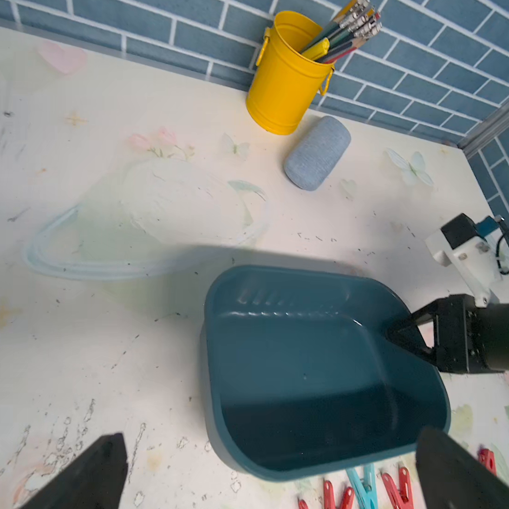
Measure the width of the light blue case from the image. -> 63 mm
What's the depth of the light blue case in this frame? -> 450 mm
